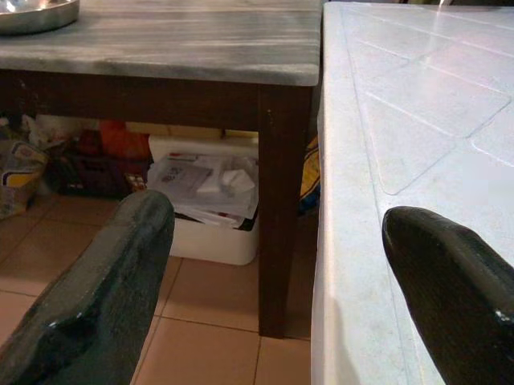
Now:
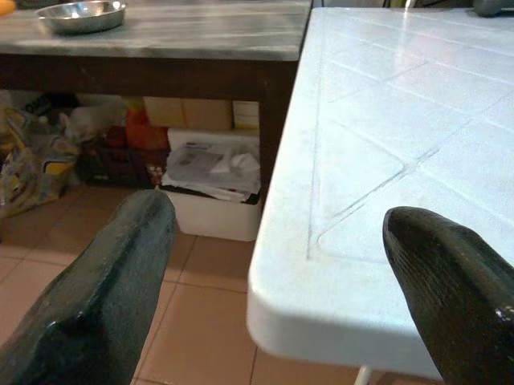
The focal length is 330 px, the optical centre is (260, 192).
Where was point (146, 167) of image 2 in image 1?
[126, 176]
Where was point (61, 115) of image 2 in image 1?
[24, 116]
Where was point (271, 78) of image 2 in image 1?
[278, 105]
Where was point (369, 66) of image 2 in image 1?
[427, 107]
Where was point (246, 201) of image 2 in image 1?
[239, 228]
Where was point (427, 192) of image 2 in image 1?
out of view
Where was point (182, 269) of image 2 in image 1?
[167, 299]
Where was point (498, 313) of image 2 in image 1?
on the gripper
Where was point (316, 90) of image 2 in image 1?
[360, 158]
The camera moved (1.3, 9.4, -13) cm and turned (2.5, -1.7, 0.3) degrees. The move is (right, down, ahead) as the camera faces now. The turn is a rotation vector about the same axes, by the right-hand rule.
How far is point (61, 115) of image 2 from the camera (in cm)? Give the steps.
In image 1: (24, 116)
Lens distortion: small
Without the rotation = (24, 116) rotated by (-2.5, 1.7, -0.3) degrees = (40, 134)
Parallax in x = 40 - 61 = -21 px
Pixels from centre = 40 - 260 = -220 px
Depth = (focal length * move right - pixels from centre * move ahead) / parallax = (330 * 1.3 - (-220) * (-13)) / (-21) = (429 - 2860) / (-21) = -2431 / (-21) = 115.8 cm
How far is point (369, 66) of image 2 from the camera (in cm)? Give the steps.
In image 1: (427, 107)
Lens distortion: small
Without the rotation = (427, 107) rotated by (-2.5, 1.7, -0.3) degrees = (437, 120)
Parallax in x = 437 - 369 = 68 px
Pixels from centre = 437 - 260 = 177 px
Depth = (focal length * move right - pixels from centre * move ahead) / parallax = (330 * 1.3 - 177 * (-13)) / 68 = (429 - (-2301)) / 68 = 2730 / 68 = 40.1 cm
